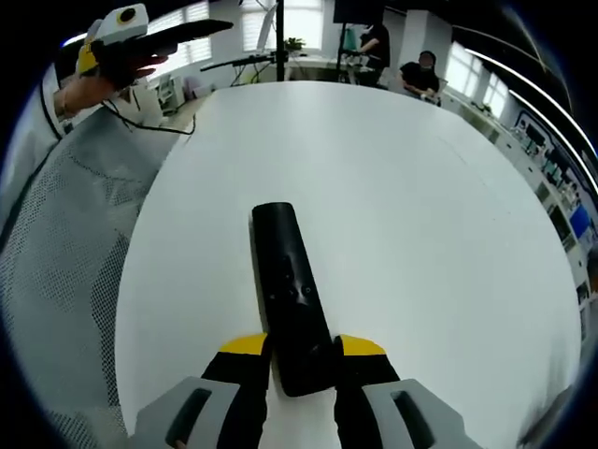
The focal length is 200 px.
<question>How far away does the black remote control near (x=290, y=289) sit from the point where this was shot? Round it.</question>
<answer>Along the camera's viewing axis, the black remote control near (x=290, y=289) is 13 cm out.</answer>
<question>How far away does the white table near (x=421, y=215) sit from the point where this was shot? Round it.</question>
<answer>Along the camera's viewing axis, the white table near (x=421, y=215) is 20 cm out.</answer>
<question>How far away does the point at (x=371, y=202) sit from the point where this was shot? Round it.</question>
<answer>Along the camera's viewing axis, the point at (x=371, y=202) is 21 cm out.</answer>
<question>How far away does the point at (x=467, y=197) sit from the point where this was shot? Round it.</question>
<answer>Along the camera's viewing axis, the point at (x=467, y=197) is 23 cm out.</answer>
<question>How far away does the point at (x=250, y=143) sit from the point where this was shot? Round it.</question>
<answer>Along the camera's viewing axis, the point at (x=250, y=143) is 27 cm out.</answer>
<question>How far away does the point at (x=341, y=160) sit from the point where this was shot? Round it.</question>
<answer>Along the camera's viewing axis, the point at (x=341, y=160) is 25 cm out.</answer>
